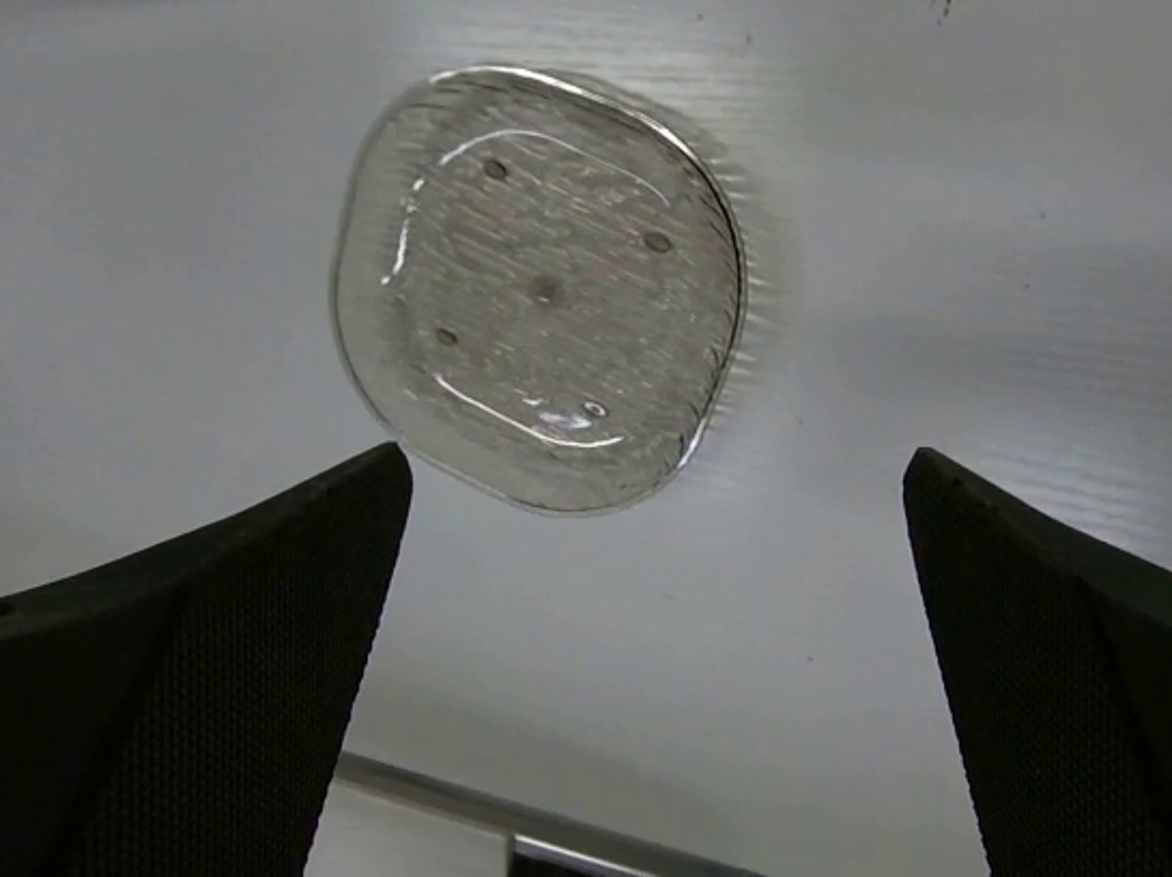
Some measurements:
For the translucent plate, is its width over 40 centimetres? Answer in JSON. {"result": false}
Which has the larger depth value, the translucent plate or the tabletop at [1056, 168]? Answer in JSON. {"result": "translucent plate"}
